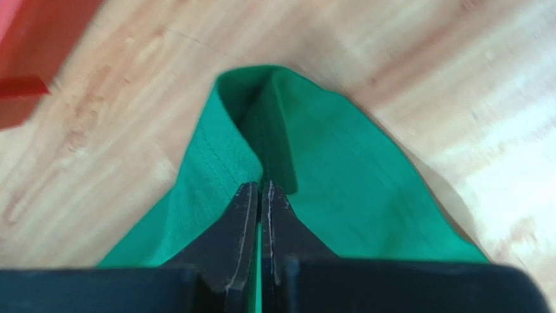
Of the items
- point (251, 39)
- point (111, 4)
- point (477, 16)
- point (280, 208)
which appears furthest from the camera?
point (111, 4)

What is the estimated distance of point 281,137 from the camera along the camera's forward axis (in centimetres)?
19.6

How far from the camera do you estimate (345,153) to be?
22.3 cm

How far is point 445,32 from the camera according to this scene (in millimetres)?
195

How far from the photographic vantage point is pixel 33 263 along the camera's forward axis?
0.373 meters

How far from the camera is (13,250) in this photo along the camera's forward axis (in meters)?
0.383

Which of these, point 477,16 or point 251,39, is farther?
point 251,39

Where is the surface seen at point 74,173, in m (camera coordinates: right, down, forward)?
(-0.165, 0.014, 0.323)

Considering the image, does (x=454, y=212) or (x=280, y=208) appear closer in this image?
(x=280, y=208)

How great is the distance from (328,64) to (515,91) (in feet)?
0.292

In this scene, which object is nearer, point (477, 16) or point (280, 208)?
point (280, 208)

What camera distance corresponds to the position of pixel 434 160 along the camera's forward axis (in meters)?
0.211

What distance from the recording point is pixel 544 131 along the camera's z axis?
189 millimetres

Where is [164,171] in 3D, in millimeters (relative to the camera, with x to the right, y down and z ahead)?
(-80, 10, 284)

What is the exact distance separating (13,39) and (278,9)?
0.488 feet

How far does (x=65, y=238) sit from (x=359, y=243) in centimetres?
25.7

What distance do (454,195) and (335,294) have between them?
0.197 m

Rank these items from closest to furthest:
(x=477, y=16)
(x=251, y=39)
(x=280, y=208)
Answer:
1. (x=280, y=208)
2. (x=477, y=16)
3. (x=251, y=39)

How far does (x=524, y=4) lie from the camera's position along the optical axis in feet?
0.592

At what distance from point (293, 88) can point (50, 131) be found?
221 mm

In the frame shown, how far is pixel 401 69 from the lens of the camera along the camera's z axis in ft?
0.679

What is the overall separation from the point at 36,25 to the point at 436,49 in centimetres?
22.9

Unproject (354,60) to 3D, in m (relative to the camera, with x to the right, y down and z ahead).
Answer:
(0.040, -0.051, 0.215)
